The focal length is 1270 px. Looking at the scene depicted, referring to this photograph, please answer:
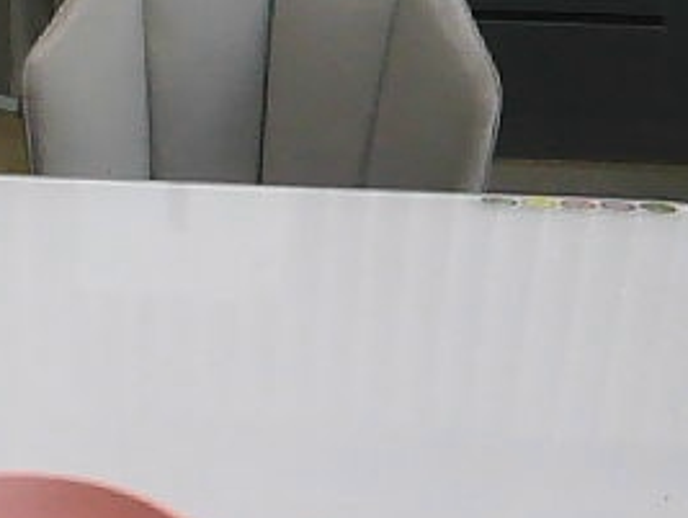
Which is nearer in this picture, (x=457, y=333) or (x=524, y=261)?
(x=457, y=333)

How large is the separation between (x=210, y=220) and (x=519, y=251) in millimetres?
200

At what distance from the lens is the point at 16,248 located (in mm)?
755

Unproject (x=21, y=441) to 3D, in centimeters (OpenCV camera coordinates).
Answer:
(-13.9, 7.9, 53.5)

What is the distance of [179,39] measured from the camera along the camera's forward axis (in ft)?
4.431

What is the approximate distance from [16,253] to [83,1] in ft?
2.012

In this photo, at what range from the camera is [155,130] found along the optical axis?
1354mm

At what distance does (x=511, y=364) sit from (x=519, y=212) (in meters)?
0.259

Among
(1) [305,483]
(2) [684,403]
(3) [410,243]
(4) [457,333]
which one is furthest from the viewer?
(3) [410,243]

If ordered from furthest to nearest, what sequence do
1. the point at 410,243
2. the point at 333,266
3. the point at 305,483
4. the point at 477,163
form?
the point at 477,163 > the point at 410,243 > the point at 333,266 > the point at 305,483

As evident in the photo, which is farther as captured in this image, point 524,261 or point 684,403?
point 524,261

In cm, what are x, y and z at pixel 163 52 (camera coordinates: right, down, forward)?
(-19.2, -21.9, 134.7)

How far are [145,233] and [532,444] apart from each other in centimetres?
32.5

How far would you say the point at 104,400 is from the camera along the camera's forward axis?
57.8cm

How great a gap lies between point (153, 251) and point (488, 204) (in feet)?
0.848

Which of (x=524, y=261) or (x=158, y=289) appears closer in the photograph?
(x=158, y=289)

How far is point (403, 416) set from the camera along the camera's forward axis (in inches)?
23.20

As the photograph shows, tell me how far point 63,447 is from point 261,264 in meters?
0.254

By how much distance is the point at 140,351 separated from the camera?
631mm

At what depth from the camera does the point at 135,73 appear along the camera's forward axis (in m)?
1.330

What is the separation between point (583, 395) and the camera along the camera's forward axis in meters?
0.626

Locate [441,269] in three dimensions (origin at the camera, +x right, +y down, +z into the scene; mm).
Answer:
(59, 6, 777)

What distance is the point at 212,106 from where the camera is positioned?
4.488 ft
